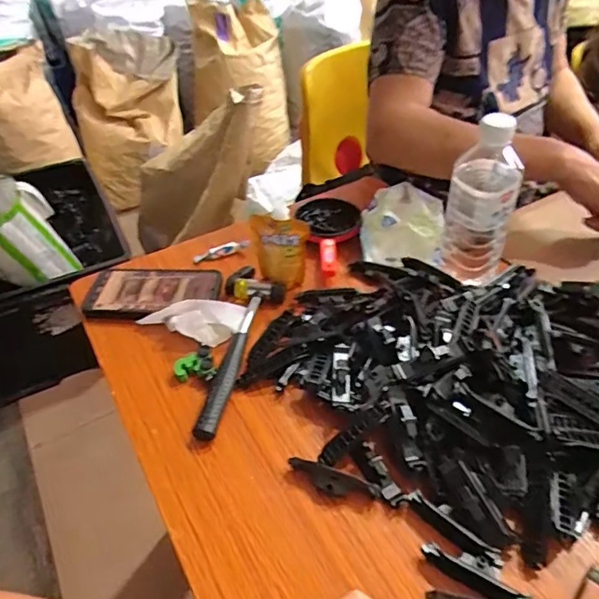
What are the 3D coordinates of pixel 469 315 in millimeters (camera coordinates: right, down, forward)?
(173, 16, 513)

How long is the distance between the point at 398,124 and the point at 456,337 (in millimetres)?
285

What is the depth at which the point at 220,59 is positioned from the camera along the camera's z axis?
179.9cm

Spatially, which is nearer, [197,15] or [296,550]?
[296,550]

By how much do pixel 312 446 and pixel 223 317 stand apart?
17.5cm

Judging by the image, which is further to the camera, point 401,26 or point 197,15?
point 197,15

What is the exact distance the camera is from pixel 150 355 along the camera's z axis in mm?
565

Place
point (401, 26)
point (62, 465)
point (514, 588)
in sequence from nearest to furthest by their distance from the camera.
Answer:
1. point (514, 588)
2. point (401, 26)
3. point (62, 465)

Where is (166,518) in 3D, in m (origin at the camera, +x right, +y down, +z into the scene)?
(-0.112, 0.186, 0.428)

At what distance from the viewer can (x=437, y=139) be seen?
0.630 m

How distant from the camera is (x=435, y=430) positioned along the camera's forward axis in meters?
0.438

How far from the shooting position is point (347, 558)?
0.400 metres

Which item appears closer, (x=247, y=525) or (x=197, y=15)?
(x=247, y=525)

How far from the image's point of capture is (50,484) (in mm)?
1163

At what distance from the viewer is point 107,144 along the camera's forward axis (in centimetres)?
192.2

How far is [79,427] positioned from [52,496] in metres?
0.168

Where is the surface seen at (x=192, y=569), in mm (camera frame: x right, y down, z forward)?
(-85, 215, 402)

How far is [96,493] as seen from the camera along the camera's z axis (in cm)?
114.6

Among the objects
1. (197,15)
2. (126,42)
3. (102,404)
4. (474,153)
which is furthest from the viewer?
(126,42)

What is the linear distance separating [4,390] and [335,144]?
3.477ft

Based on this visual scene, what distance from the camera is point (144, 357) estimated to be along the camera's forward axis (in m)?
0.562

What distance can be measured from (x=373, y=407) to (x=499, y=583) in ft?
0.534

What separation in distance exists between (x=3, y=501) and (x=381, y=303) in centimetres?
107.9
